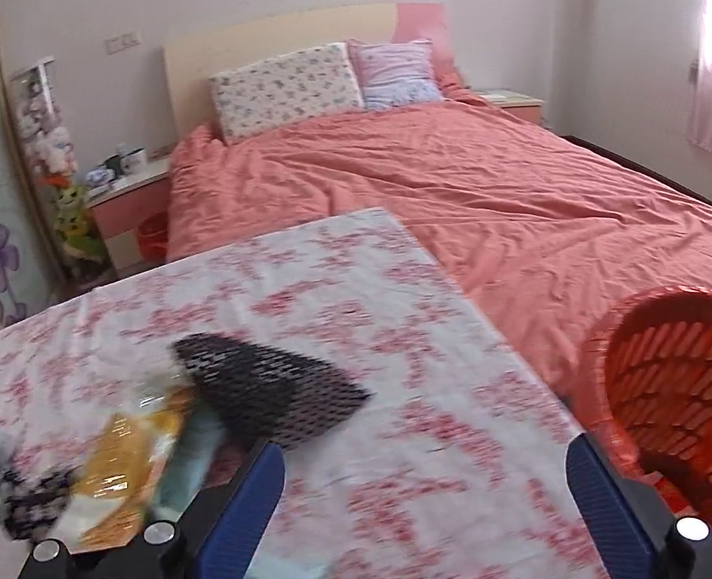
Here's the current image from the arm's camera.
Find which of the surface at (389, 61) and the surface at (514, 73) lies farther from the camera. the surface at (514, 73)
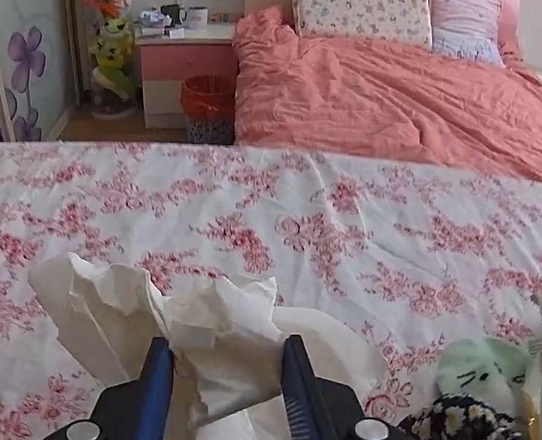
Find which of the surface at (447, 420) and the surface at (79, 115) lies farther from the camera. the surface at (79, 115)
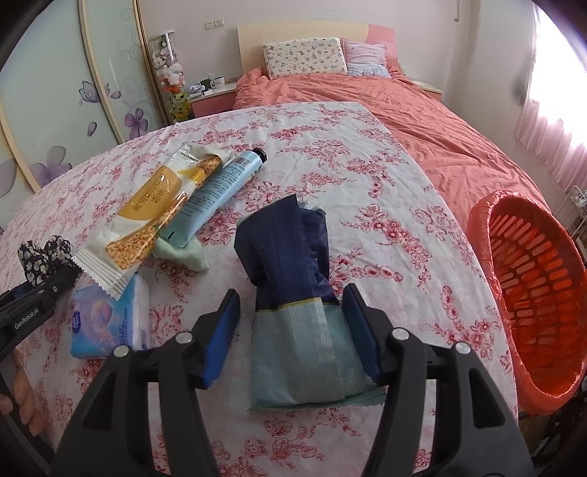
Find which of the surface at (377, 186) and the surface at (342, 250) lies farther from the camera. the surface at (377, 186)
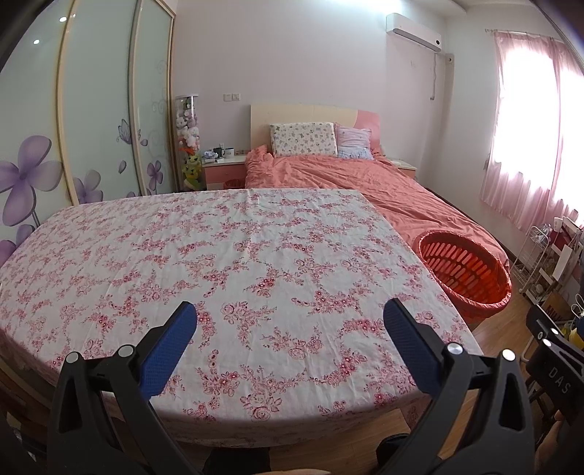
Find which of the surface at (361, 95) and the surface at (122, 183) lies farther from the camera. the surface at (361, 95)
